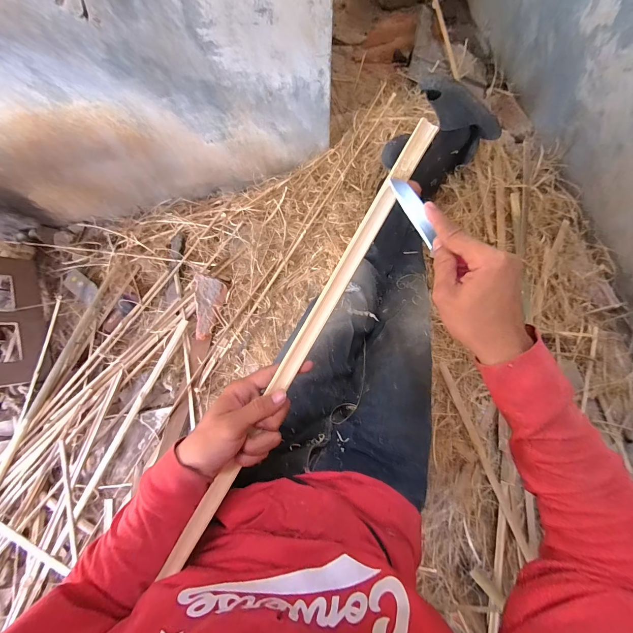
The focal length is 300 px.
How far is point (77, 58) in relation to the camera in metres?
0.599

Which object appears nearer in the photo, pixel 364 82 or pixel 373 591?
pixel 373 591

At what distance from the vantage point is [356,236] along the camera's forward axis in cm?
32.8

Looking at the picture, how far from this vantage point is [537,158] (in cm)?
95.6

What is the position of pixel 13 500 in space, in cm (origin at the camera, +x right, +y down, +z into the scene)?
(-75.5, 45.9, 75.7)

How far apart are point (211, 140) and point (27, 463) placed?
973 mm

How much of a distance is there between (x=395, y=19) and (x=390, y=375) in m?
1.355

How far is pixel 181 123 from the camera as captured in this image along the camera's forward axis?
0.765m

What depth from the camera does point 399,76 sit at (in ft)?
3.491

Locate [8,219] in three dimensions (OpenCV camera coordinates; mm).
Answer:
(-950, -300, 936)

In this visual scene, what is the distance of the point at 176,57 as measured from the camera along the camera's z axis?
63.0cm

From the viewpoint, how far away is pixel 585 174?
2.892 feet

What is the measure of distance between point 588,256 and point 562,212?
0.159m

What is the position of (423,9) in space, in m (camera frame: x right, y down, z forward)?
(0.402, -1.148, 1.134)

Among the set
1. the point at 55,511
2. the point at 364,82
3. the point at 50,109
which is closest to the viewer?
the point at 50,109

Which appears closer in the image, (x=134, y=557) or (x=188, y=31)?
(x=134, y=557)

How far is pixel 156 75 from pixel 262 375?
725mm

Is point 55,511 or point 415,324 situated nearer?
point 415,324

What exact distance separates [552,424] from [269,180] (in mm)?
937

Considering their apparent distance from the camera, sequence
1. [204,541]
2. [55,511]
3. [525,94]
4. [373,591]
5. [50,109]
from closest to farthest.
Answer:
[373,591]
[204,541]
[50,109]
[55,511]
[525,94]

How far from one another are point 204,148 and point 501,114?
987 millimetres

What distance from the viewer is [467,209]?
93.1 centimetres

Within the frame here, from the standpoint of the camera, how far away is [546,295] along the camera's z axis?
84.8cm
